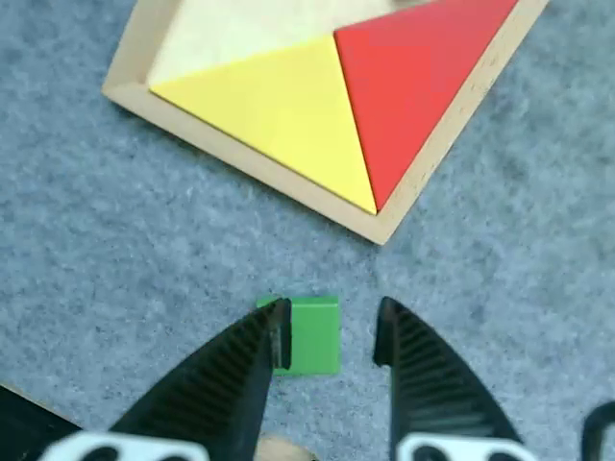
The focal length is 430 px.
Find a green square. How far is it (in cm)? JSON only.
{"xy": [314, 319], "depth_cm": 17.9}
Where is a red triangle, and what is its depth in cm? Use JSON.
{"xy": [408, 60], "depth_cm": 15.2}
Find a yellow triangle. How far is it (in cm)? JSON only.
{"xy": [281, 101], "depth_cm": 15.4}
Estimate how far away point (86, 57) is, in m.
0.159
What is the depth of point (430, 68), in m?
0.153
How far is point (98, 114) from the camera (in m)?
0.164
